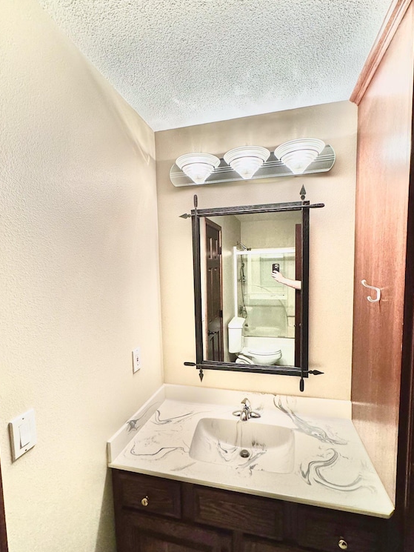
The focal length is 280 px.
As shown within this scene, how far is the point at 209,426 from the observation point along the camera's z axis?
1.40 m

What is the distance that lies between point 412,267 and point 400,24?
2.43ft

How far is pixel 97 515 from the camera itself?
1062 mm

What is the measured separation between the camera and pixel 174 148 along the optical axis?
5.26ft

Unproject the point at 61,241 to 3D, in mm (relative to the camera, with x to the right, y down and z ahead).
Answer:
(-485, -112, 951)

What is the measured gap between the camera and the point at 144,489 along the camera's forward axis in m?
1.09

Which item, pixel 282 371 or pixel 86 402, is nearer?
pixel 86 402

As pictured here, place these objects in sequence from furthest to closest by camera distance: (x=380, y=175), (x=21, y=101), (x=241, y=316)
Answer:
1. (x=241, y=316)
2. (x=380, y=175)
3. (x=21, y=101)

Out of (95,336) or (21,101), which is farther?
(95,336)

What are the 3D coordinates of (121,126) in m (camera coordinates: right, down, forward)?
(-0.39, -0.67, 1.30)

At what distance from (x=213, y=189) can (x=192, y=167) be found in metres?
0.17

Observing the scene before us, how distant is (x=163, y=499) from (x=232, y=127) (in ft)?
5.79

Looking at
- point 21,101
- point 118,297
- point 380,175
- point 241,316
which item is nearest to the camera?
point 21,101

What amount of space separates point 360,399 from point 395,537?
482mm

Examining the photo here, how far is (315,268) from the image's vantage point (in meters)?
1.41

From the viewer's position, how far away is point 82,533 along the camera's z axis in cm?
98

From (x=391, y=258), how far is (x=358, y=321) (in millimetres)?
470

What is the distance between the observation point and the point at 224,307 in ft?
5.02

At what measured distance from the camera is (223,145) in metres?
1.53

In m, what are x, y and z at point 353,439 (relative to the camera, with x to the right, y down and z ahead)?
(0.67, 0.74, 1.20)

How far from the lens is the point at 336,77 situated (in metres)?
1.21

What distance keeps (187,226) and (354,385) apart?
3.97 ft
